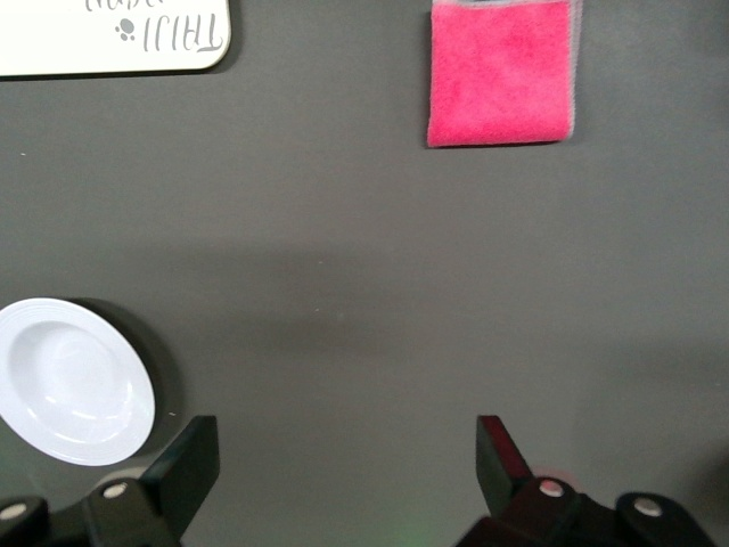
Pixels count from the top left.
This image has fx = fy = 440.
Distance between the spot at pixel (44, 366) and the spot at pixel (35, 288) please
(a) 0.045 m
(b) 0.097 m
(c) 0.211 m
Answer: b
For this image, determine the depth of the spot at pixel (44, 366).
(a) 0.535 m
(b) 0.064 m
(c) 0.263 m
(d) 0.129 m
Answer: a
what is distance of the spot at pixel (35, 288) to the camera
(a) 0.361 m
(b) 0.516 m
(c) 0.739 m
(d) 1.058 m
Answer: b
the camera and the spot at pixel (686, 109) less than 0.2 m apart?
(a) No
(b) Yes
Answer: a
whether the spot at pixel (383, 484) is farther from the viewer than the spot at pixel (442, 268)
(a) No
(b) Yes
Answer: b
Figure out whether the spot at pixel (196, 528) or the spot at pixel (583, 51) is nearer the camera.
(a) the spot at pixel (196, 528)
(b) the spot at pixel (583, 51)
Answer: b
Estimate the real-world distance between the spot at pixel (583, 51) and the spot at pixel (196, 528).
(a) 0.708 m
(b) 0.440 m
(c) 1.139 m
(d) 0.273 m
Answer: a
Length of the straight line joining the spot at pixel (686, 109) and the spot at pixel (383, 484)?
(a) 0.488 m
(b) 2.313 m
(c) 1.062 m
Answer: a
